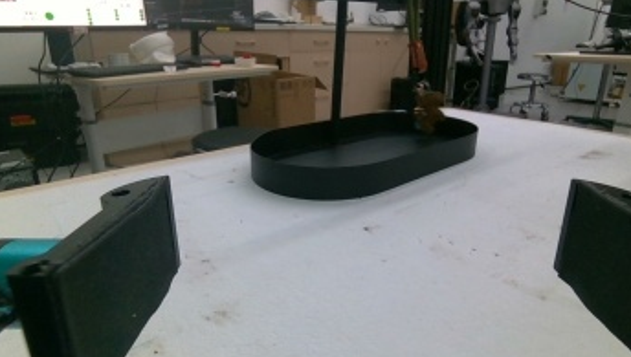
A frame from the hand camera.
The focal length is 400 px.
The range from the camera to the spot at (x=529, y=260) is 24.6 cm.
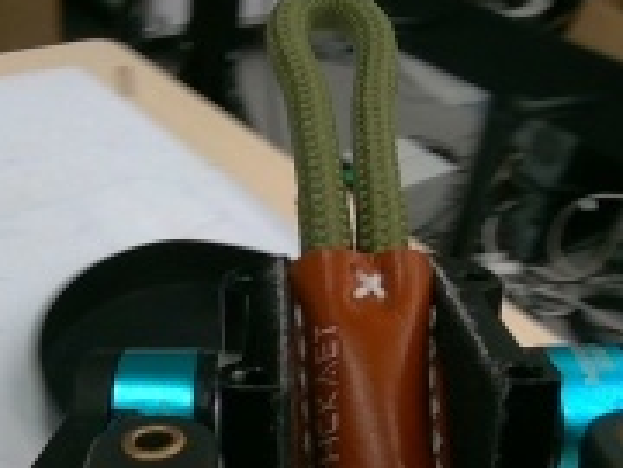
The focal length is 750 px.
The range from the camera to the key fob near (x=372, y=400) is 8.4 cm.
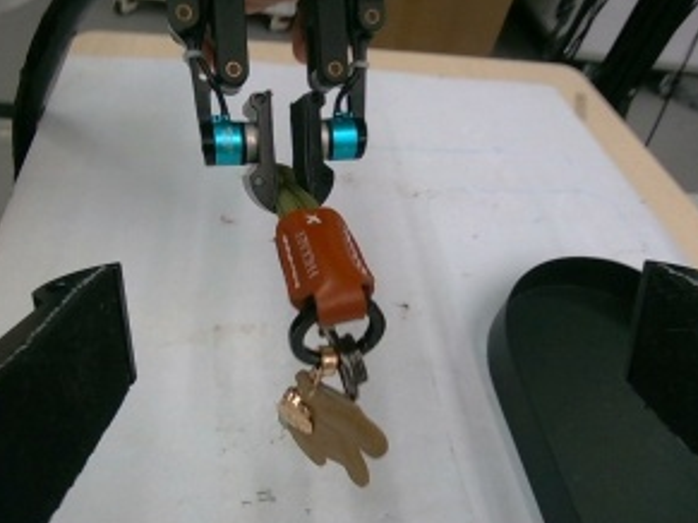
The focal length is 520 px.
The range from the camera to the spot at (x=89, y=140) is 39.7 cm.
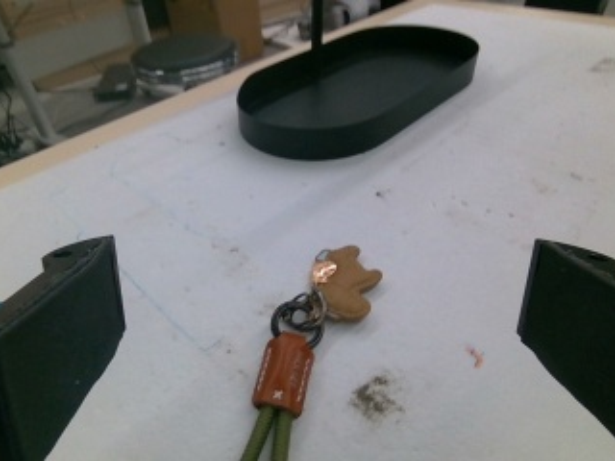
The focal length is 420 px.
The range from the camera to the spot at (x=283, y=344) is 19.5 cm.
